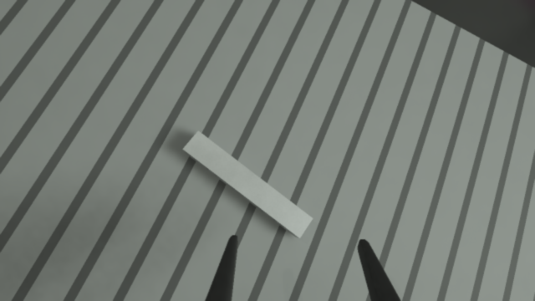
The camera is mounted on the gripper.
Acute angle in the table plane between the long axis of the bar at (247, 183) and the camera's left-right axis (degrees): 36°
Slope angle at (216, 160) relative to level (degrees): 0°
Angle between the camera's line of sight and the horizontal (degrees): 75°
